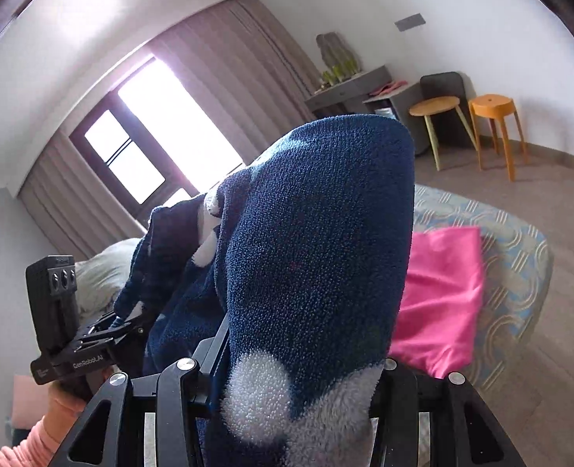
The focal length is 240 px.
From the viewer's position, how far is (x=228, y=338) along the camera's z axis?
93mm

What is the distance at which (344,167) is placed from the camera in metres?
0.086

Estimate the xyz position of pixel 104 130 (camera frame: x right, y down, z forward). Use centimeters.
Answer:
(-195.1, -117.8, 188.9)

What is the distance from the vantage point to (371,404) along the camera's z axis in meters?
0.065

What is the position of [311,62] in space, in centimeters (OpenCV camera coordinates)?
(27.5, -199.8, 228.7)

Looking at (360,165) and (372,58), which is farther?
(372,58)

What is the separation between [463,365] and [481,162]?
61.24 inches

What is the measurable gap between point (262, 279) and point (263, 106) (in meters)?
2.631

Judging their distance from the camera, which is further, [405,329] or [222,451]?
[405,329]

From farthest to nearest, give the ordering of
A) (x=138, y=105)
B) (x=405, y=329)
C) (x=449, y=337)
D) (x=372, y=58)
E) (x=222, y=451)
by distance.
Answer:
(x=138, y=105) → (x=372, y=58) → (x=405, y=329) → (x=449, y=337) → (x=222, y=451)

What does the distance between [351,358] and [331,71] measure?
8.942 ft

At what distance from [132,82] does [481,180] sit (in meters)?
3.131

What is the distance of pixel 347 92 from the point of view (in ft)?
5.924

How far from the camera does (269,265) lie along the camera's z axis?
0.084 metres

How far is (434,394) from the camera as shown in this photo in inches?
2.38

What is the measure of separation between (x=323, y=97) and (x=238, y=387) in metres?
2.526

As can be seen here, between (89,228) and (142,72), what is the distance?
5.766 ft

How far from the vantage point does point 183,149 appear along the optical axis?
7.677ft

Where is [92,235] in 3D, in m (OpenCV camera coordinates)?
(-2.111, -0.039, 1.996)

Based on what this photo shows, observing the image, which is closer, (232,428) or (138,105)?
(232,428)

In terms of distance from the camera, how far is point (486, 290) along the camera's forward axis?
0.678 ft

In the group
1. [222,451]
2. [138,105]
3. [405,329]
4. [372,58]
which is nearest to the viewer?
[222,451]

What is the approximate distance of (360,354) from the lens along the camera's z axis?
0.066 m
